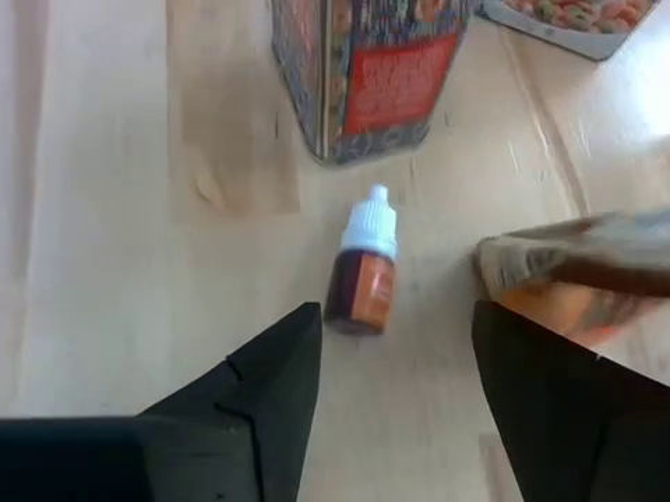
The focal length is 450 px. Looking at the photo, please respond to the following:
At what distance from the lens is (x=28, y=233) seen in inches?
5.91

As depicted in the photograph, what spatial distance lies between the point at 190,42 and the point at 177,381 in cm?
12.5

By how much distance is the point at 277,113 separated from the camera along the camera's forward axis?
0.168 m

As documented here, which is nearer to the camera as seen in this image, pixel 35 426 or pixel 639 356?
pixel 35 426

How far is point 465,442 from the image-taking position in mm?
133

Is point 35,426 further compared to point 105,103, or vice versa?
point 105,103

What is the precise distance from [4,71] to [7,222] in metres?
0.060

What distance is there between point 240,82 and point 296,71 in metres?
0.031

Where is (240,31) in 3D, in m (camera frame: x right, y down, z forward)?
(-0.037, -0.086, 0.180)

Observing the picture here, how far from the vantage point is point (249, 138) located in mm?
164

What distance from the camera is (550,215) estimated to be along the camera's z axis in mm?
158

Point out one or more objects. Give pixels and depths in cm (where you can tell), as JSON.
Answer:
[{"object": "white cap", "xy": [370, 226], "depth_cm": 13.5}, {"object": "thin brown packet", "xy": [631, 251]}]

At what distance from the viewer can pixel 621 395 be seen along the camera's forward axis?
6.1 centimetres

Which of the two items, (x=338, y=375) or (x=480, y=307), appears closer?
(x=480, y=307)

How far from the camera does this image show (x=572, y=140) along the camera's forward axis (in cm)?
16.8

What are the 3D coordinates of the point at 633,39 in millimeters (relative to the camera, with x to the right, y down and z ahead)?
(129, -91, 186)

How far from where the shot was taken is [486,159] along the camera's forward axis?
0.164 meters

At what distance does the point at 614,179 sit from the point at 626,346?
0.205ft
